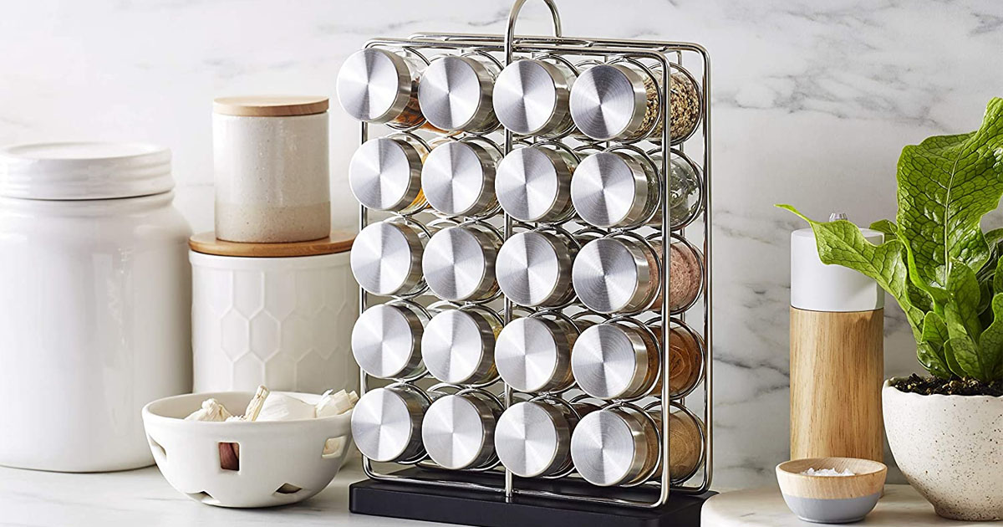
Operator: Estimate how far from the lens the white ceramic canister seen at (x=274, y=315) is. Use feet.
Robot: The camera sees the white ceramic canister seen at (x=274, y=315) at a depth of 4.7 feet.
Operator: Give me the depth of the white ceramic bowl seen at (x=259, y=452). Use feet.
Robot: From where the picture was taken, the white ceramic bowl seen at (x=259, y=452) is about 4.4 feet away.
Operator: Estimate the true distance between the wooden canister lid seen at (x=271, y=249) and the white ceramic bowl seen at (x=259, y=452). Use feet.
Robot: Between the wooden canister lid seen at (x=271, y=249) and the white ceramic bowl seen at (x=259, y=452), the distance is 0.5 feet.
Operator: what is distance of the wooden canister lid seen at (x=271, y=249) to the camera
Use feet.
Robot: The range from the camera to the wooden canister lid seen at (x=271, y=249) is 4.7 feet.
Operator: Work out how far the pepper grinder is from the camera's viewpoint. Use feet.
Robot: The pepper grinder appears at a camera distance of 4.2 feet.
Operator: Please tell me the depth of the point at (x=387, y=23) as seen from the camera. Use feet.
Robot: The range from the camera to the point at (x=387, y=23) is 4.9 feet.
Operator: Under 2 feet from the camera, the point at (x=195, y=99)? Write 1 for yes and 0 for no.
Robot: 0
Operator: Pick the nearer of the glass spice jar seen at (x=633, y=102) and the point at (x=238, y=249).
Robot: Between the glass spice jar seen at (x=633, y=102) and the point at (x=238, y=249), the one more in the foreground is the glass spice jar seen at (x=633, y=102).
